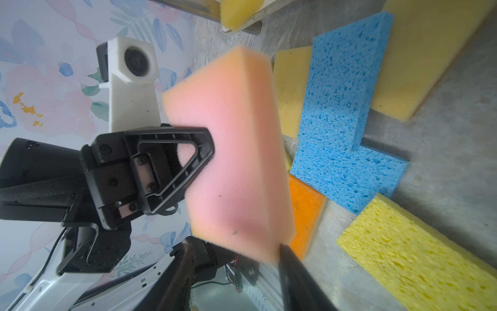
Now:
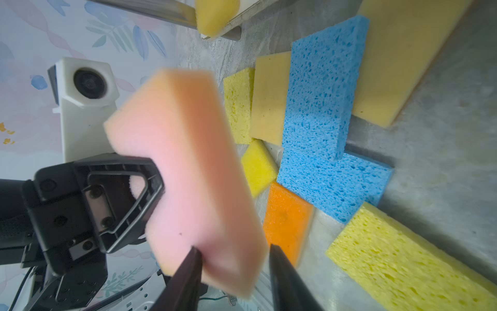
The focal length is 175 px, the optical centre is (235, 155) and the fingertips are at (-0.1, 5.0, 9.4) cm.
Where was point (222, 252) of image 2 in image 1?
[257, 214]
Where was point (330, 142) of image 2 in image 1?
[348, 134]
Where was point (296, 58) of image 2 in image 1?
[317, 53]
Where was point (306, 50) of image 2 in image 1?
[328, 44]
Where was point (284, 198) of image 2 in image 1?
[296, 189]
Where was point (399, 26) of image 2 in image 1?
[423, 23]
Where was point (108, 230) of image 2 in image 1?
[154, 193]
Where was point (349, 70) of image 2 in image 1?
[371, 65]
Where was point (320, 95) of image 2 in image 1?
[339, 88]
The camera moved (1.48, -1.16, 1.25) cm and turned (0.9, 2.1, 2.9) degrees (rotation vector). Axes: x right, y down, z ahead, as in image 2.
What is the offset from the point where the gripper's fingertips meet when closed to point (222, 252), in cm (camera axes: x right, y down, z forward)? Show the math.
Match in image 1: (257, 214)
Lens distortion: small
Corrected for the turn = (257, 214) rotated by (-0.9, -2.1, -2.9) degrees = (254, 216)
Shift in y = 216 - 252 = -36 px
Pixels from centre = 216 - 155 = 61 px
Depth = (focal length * move down - pixels from centre * move ahead) / shift = (175 * (-1.16) - 61 * 1.25) / (-36) = (-203 - 76.25) / (-36) = -279.25 / (-36) = 7.8 cm
Right of the camera ~ -0.6 cm
Down from the camera ~ 4.0 cm
Offset = (right, down, depth) - fingertips = (-0.6, 4.0, 7.8) - (-0.1, 5.0, 9.4) = (-0.5, -1.0, -1.6) cm
Would closing now pinch that exact spot? maybe
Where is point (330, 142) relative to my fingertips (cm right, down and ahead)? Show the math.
Match in image 1: (348, 134)
Lens distortion: small
Corrected for the turn = (348, 134) rotated by (-0.9, -2.1, -2.9) degrees = (338, 132)
Shift in y = 132 - 142 = -10 px
Pixels from centre = 132 - 155 = -23 px
Depth = (focal length * move down - pixels from centre * move ahead) / shift = (175 * (-1.16) - (-23) * 1.25) / (-10) = (-203 - (-28.75)) / (-10) = -174.25 / (-10) = 17.4 cm
Right of the camera = (x - centre x) * depth / focal length = (330 - 235) * 17.4 / 175 = 9.4 cm
Down from the camera = (y - centre y) * depth / focal length = (142 - 155) * 17.4 / 175 = -1.3 cm
Offset = (right, down, depth) - fingertips = (9.4, -1.3, 17.4) - (-0.1, 5.0, 9.4) = (9.5, -6.3, 8.0) cm
Would closing now pinch that exact spot? no
